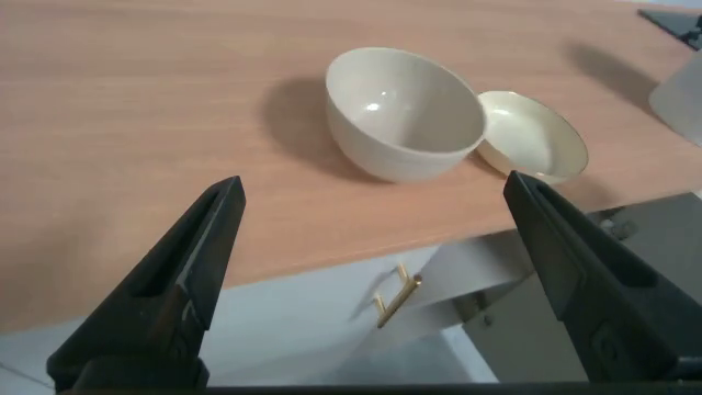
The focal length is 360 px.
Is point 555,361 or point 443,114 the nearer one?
point 443,114

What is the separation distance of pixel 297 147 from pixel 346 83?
7.6cm

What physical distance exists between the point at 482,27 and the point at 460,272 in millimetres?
443

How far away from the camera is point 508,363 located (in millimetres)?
819

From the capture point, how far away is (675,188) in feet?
1.39

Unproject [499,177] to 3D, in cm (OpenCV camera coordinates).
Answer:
(15.9, -2.7, 37.6)

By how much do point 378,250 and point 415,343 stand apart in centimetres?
82.6

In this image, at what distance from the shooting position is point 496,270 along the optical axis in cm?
72.9

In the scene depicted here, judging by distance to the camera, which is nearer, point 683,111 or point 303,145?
point 303,145

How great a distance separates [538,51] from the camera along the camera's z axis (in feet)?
1.96

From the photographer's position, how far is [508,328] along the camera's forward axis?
80.0cm

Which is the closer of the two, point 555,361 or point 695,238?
point 695,238

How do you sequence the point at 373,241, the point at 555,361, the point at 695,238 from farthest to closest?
the point at 555,361
the point at 695,238
the point at 373,241

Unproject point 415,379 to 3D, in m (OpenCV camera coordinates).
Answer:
(0.179, 0.480, 0.966)

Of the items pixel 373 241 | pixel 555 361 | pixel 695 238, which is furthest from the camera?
pixel 555 361

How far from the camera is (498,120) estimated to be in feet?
1.40

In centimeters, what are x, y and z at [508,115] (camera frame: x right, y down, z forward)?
(19.4, -10.6, 43.4)

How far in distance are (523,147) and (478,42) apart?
0.23 meters

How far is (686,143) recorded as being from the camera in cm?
50.6

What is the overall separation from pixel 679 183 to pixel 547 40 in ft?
1.16

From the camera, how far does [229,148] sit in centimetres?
31.0

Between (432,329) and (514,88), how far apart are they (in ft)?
2.10

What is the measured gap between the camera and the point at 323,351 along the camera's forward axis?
632 mm
